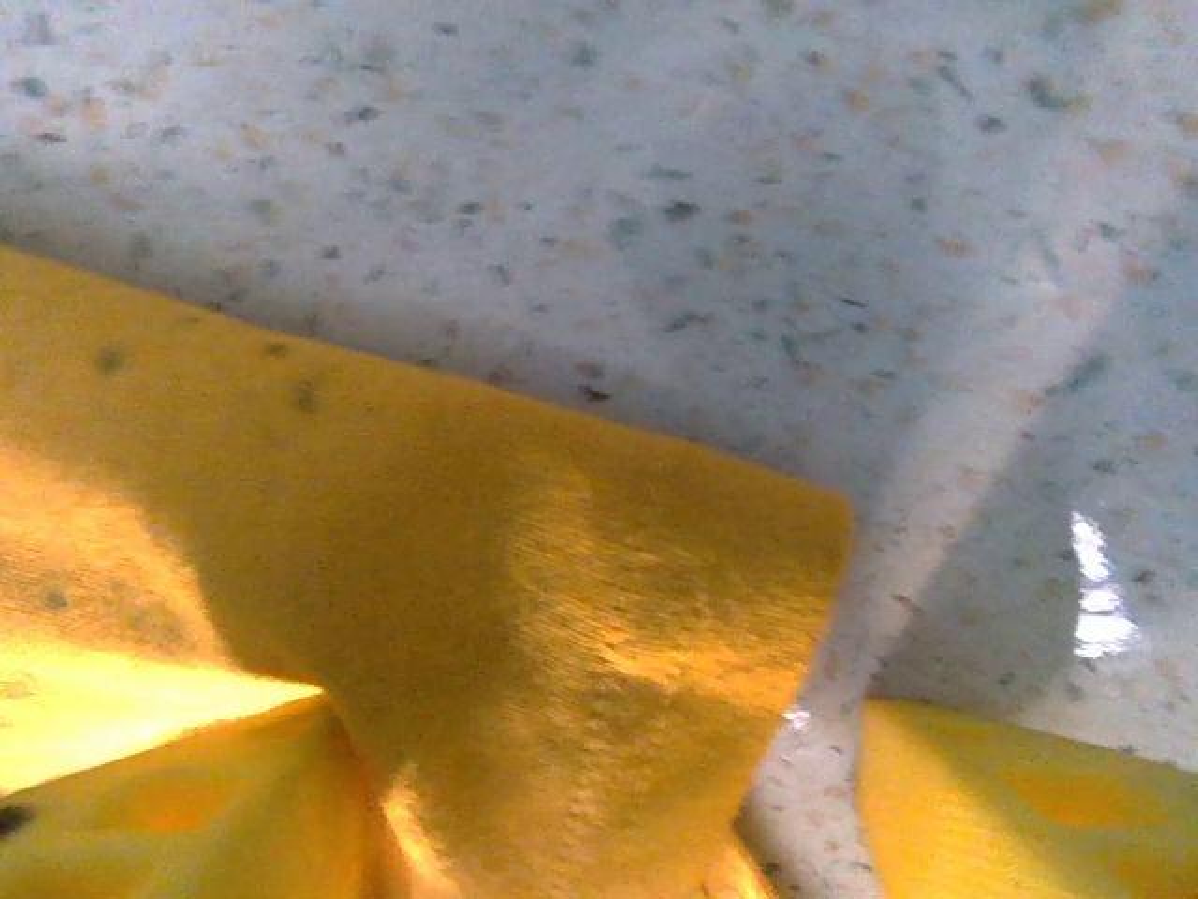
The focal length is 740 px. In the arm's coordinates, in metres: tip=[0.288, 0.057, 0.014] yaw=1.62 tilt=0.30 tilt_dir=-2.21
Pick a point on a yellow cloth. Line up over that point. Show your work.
Yellow cloth: at (562, 600)
Spot straight below the gripper: (612, 729)
Offset right in the image ≈ -0.004 m
Offset up in the image ≈ 0.021 m
Image right, in the arm's axes = (cos(yaw), sin(yaw)) = (cos(1.62), sin(1.62)) = (-0.049, 0.999)
Image up, in the arm's axes = (-sin(yaw), cos(yaw)) = (-0.999, -0.049)
Move = offset right * image right + offset up * image up = -0.004 * (-0.049, 0.999) + 0.021 * (-0.999, -0.049) = (-0.021, -0.005) m
Goal = tip + move = (0.288, 0.057) + (-0.021, -0.005) = (0.267, 0.052) m
Length of the move = sqrt((-0.021)^2 + (-0.005)^2) = 0.022 m
Lined up before the move (within 0.02 m)? 0.022 >= 0.02, so no
